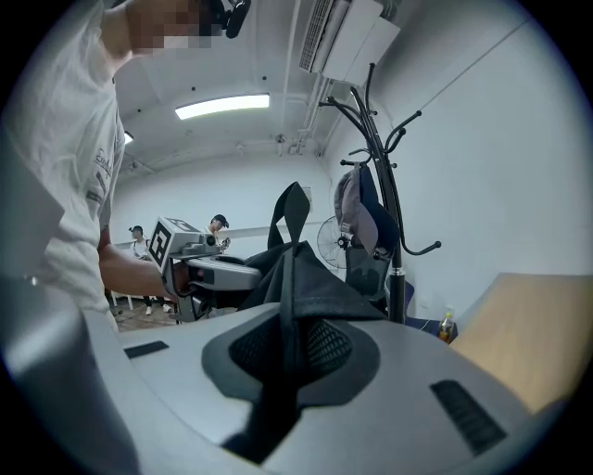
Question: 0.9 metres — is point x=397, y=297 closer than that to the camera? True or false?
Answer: true

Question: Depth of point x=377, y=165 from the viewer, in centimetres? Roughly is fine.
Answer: 40

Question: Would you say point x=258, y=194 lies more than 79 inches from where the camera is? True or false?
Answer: true

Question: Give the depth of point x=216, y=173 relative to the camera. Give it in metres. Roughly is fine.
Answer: 2.52

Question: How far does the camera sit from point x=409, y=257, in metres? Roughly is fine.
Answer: 1.20

